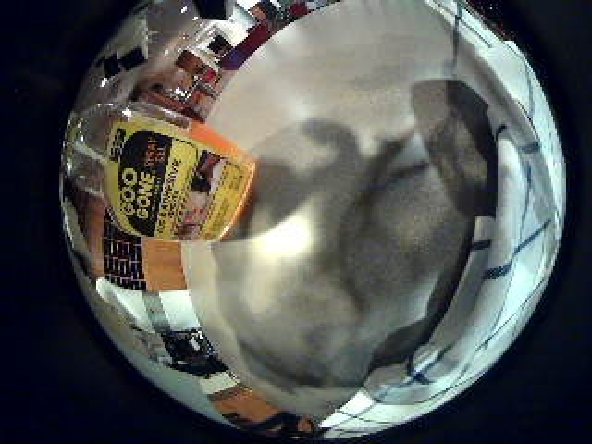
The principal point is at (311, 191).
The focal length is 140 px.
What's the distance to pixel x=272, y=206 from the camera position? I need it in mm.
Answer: It's about 91 mm away.
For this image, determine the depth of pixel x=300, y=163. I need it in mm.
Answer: About 89 mm from the camera.
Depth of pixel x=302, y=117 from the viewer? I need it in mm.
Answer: 98 mm.
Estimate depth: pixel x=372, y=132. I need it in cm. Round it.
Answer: Roughly 7 cm from the viewpoint.
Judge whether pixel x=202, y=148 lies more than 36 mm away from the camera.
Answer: yes
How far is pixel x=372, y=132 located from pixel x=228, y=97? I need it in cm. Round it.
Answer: About 27 cm apart.
